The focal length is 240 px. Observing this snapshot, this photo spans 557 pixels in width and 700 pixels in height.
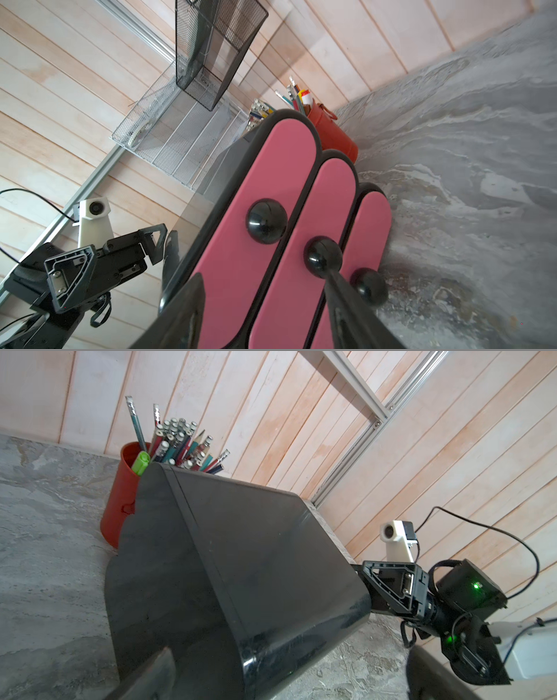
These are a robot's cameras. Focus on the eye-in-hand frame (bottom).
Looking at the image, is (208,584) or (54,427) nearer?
(208,584)

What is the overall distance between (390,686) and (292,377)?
650 mm

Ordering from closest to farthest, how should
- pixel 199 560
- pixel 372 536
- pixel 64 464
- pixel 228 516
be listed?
pixel 199 560 < pixel 228 516 < pixel 64 464 < pixel 372 536

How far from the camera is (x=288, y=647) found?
0.154m

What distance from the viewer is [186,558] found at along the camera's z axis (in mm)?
165

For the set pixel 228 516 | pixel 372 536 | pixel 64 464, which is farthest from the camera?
pixel 372 536

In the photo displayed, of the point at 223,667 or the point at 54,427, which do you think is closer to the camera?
the point at 223,667

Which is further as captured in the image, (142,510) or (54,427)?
(54,427)

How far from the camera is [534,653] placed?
0.971ft

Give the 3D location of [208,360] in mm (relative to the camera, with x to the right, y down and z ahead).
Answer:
(-129, -286, 445)

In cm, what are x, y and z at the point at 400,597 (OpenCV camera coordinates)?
(15.4, 8.5, 29.6)

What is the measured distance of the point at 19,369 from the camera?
0.334m

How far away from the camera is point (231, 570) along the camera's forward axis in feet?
0.538

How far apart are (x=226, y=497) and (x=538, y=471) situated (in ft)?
2.535

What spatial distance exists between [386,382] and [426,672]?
81.7cm

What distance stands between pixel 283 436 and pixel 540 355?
662 millimetres

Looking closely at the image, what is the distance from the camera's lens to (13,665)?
21.2 cm

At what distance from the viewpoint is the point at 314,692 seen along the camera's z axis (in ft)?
1.163

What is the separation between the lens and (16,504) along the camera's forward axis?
0.300 metres

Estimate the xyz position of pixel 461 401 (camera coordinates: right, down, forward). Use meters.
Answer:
(0.528, -0.335, 0.659)

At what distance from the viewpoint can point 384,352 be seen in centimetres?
62.0

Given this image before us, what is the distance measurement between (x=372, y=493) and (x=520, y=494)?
0.379 metres

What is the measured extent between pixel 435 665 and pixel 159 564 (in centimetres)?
18.3
